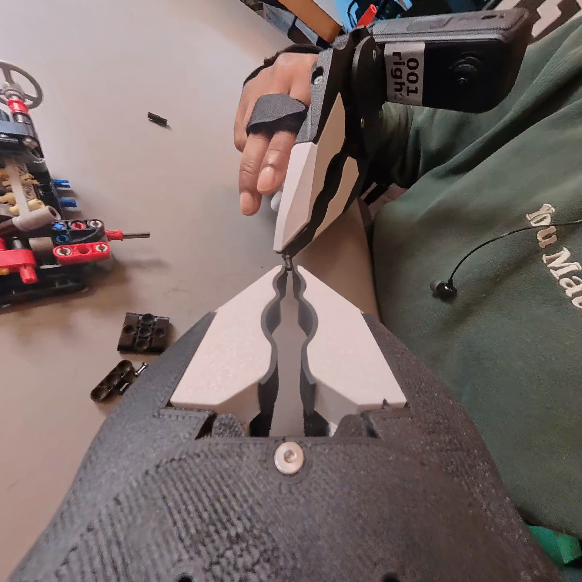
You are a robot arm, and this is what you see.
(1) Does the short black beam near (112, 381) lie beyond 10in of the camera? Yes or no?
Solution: no
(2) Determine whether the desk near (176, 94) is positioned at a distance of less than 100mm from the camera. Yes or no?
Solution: no
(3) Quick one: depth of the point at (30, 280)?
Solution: about 11.7cm
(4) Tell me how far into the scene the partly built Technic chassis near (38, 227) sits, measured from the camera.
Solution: about 12.2cm
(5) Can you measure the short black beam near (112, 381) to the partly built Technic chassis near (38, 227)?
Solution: about 8.6cm
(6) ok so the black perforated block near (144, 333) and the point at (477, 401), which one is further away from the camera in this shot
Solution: the point at (477, 401)
